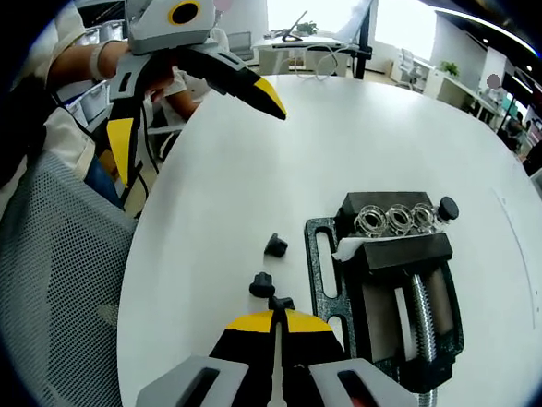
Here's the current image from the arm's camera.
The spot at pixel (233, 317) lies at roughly 0.124m from the camera.
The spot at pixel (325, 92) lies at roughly 0.371m from the camera.
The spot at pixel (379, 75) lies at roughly 2.907m from the camera.
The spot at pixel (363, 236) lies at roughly 0.110m from the camera.
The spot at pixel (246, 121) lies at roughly 0.296m from the camera.
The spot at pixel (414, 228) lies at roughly 0.107m from the camera.
